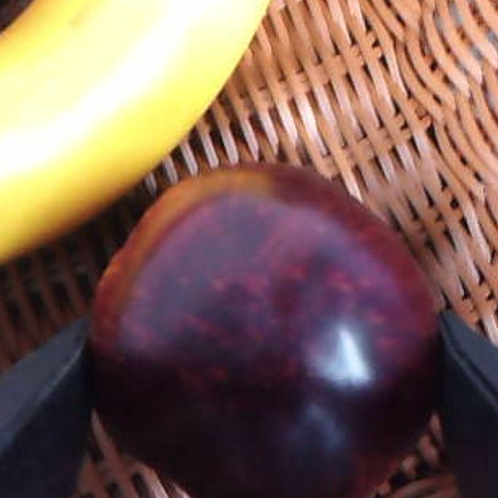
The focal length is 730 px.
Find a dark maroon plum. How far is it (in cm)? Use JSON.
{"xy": [263, 346], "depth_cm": 10.4}
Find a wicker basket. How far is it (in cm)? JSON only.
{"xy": [479, 52], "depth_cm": 16.6}
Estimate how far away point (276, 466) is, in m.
0.102
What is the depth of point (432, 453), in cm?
16.1
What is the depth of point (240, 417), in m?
0.103
